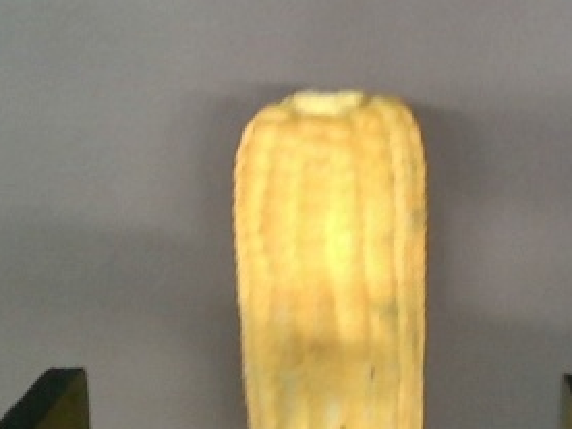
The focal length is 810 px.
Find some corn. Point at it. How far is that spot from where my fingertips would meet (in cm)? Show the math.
Where the fingertips would meet: pixel (331, 392), depth ≈ 16.4 cm
Corn: pixel (330, 164), depth ≈ 19.3 cm
Forward = object depth − fingertip depth = 19.3 − 16.4 = 2.9 cm
Right of the fingertips ≈ -0.2 cm
Down from the fingertips ≈ -4.4 cm
Distance = √(forward² + right² + down²) = √(2.9² + (-0.2)² + (-4.4)²) = 5.3 cm
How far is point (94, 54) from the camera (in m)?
0.231
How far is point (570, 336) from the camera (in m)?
0.246
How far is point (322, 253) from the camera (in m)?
0.195
